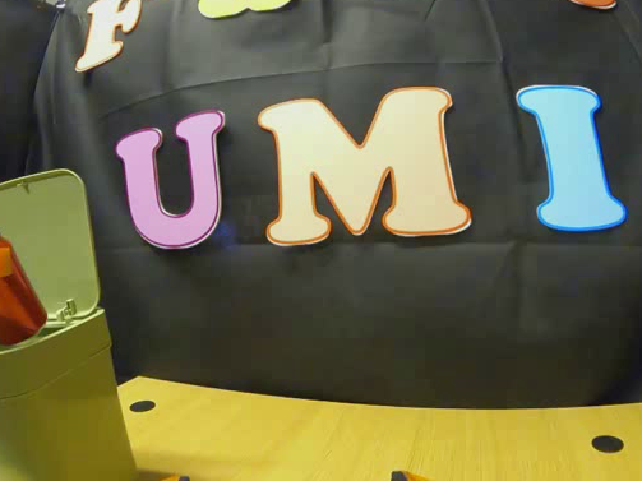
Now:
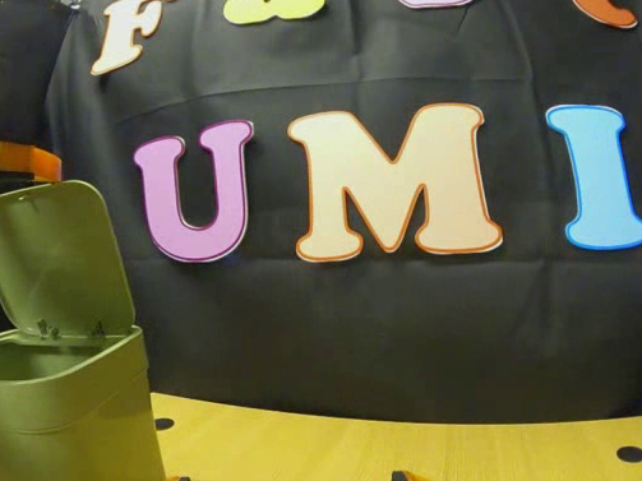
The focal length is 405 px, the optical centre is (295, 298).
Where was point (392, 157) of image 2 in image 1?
[359, 142]
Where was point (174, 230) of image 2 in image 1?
[154, 218]
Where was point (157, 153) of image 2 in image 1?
[137, 145]
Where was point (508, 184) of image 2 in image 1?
[477, 166]
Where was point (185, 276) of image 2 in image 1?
[166, 262]
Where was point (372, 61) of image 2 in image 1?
[341, 49]
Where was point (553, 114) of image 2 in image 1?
[524, 95]
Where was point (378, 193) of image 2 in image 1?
[345, 177]
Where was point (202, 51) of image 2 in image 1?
[178, 45]
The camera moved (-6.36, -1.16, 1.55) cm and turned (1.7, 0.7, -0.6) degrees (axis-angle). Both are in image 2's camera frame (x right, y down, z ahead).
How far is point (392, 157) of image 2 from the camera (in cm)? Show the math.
Match in image 1: (359, 142)
Lens distortion: too large to triangulate
Depth by eye ≈ 67.8 cm
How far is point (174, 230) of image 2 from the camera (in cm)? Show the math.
Match in image 1: (154, 218)
Lens distortion: too large to triangulate
Depth by eye ≈ 83.9 cm
